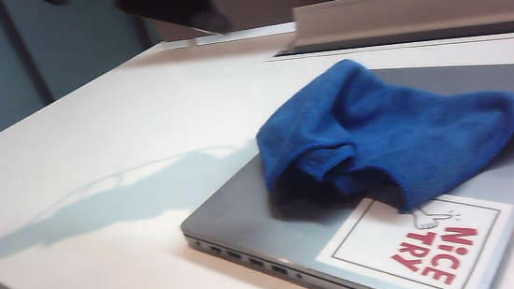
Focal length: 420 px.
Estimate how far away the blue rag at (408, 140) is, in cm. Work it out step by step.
True size: about 17.9 cm
Edge pixels: (268, 119), (496, 153)
Apparent size = sqrt((496 - 268)^2 + (153 - 119)^2) = 231 px
Depth = focal length * true size / apparent size = 420 * 17.9 / 231 = 32.5 cm
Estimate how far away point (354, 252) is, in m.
0.274
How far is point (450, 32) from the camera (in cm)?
61.0
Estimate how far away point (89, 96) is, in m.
0.921
